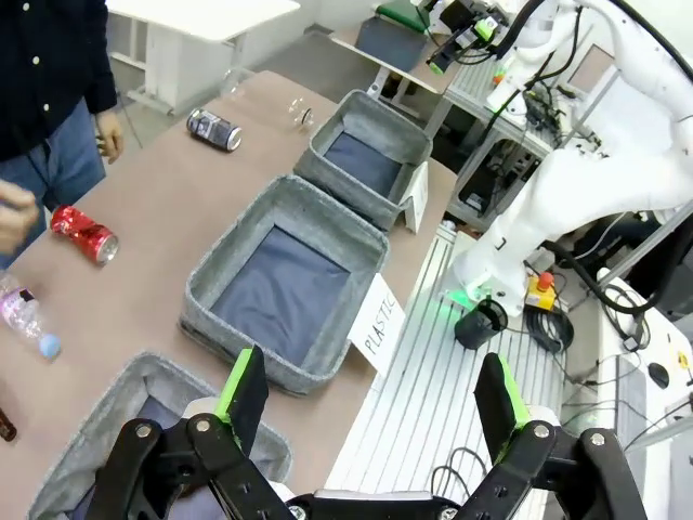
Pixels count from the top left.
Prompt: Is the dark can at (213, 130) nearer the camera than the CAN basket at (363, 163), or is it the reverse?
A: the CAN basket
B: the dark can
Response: B: the dark can

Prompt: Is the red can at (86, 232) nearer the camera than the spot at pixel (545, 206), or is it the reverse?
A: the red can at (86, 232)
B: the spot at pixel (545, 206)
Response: A: the red can at (86, 232)

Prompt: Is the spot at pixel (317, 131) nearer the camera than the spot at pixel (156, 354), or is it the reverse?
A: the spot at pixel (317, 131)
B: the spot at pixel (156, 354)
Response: B: the spot at pixel (156, 354)

